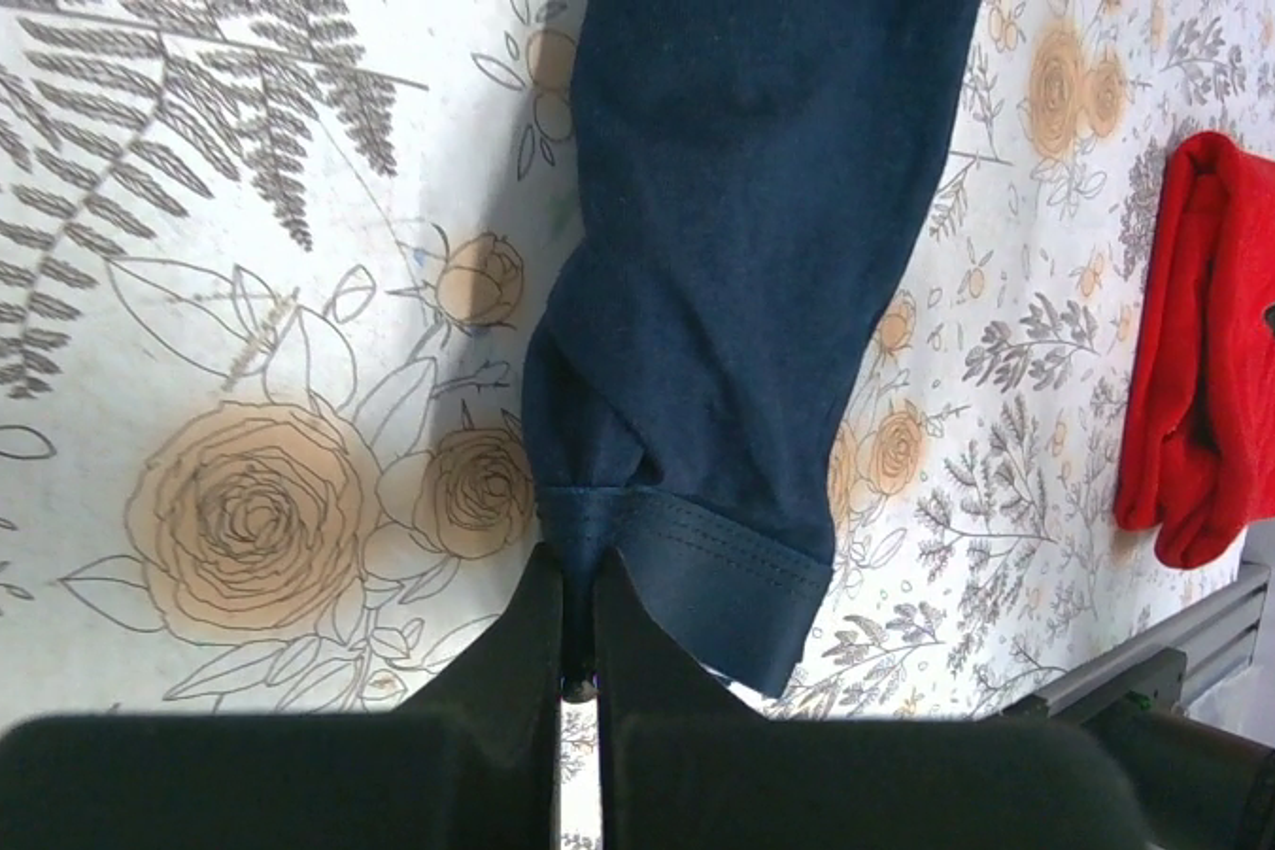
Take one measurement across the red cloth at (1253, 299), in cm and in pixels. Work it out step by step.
Real span ≈ 17.5 cm
Edges: (1218, 555), (1273, 162)
Span in pixels = √((1273 − 1218)² + (555 − 162)²) = 397 px
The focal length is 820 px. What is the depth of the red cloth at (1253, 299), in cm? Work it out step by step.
Distance from the camera = focal length × real span / span in pixels = 820 × 17.5 / 397 = 36.1 cm
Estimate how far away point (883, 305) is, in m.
0.18
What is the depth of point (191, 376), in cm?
12.2
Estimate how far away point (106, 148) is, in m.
0.11
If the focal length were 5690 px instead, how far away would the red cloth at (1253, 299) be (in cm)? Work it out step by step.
Distance from the camera = focal length × real span / span in pixels = 5690 × 17.5 / 397 = 250.8 cm
